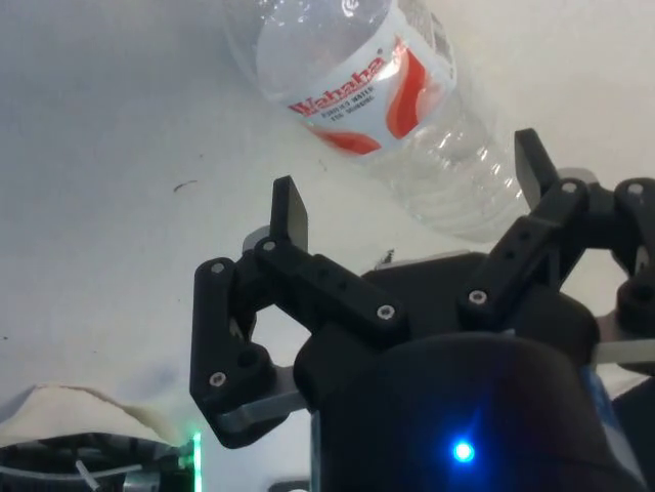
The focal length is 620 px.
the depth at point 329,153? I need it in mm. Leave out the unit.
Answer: 342
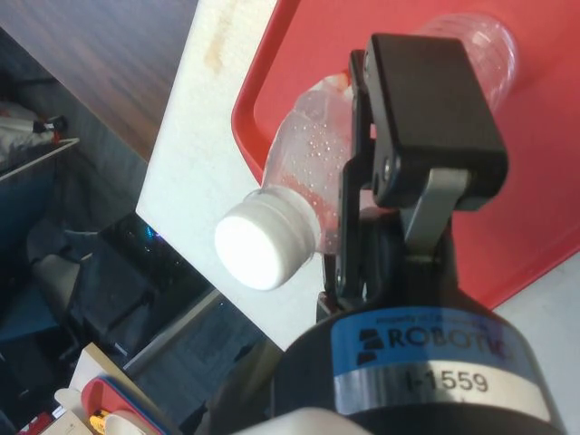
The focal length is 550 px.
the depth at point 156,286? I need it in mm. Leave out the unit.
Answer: 1426
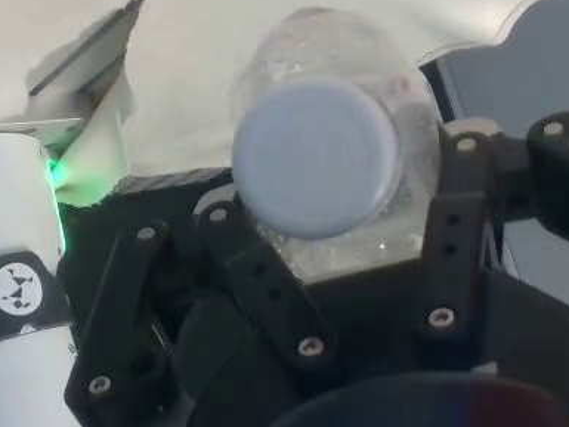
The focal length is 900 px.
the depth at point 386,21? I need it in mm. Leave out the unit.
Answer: 715
